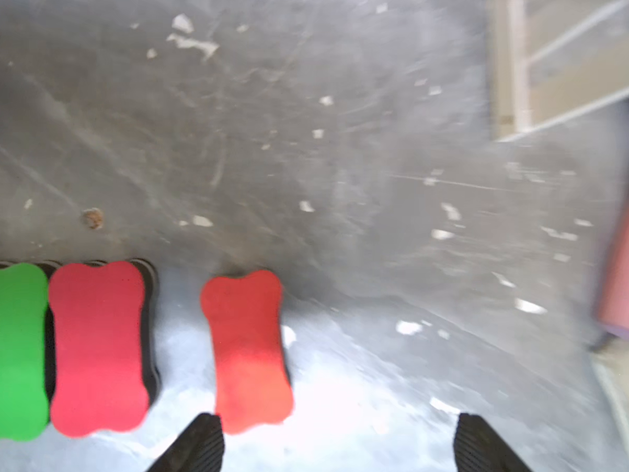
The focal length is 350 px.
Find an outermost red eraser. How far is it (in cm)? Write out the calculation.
Location: (241, 303)
Edges: (238, 279), (258, 423)
Apparent size = √((258 − 238)² + (423 − 279)²) = 145 px
Actual size ≈ 6.6 cm
Depth = focal length × actual size / apparent size = 350 × 6.6 / 145 = 15.9 cm
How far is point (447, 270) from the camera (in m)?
0.206
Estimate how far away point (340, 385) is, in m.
0.194
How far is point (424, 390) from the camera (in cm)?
20.3
